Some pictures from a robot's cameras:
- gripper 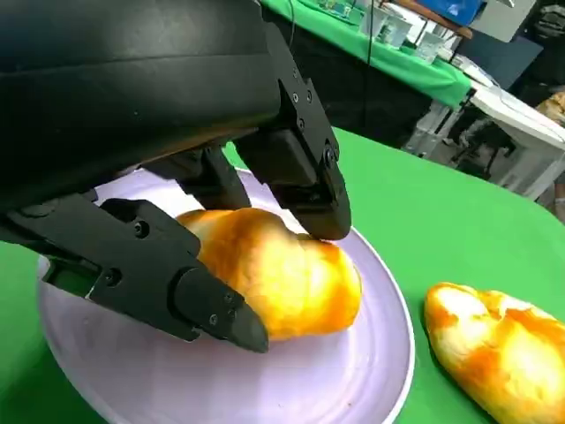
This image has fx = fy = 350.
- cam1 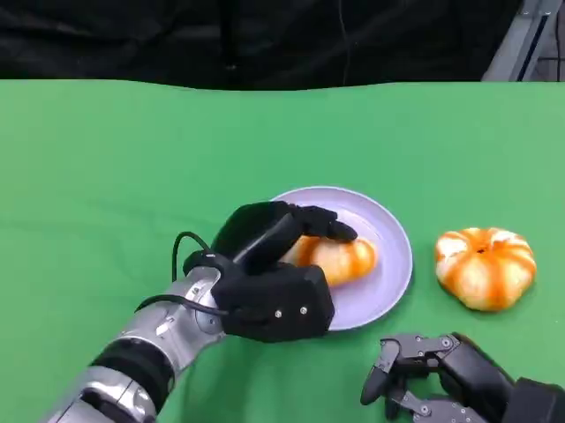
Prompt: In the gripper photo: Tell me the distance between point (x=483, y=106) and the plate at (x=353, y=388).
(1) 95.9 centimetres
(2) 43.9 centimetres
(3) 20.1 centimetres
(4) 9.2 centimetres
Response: 1

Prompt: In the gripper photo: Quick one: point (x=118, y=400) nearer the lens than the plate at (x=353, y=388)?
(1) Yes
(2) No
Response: 1

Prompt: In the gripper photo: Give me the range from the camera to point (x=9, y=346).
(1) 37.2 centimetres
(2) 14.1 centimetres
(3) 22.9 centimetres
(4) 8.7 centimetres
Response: 2

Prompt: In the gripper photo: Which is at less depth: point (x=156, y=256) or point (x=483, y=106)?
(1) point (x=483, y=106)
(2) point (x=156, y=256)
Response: 2

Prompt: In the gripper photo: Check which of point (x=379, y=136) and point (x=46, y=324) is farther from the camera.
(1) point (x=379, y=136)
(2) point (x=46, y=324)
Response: 1

